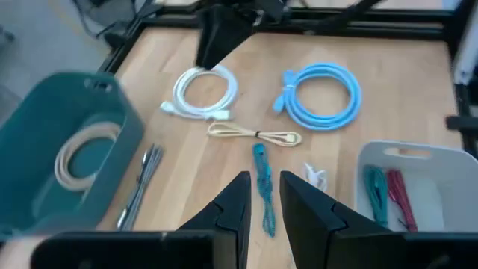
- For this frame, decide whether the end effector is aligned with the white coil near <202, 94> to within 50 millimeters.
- Nope
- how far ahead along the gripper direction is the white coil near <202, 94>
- 42.2 centimeters
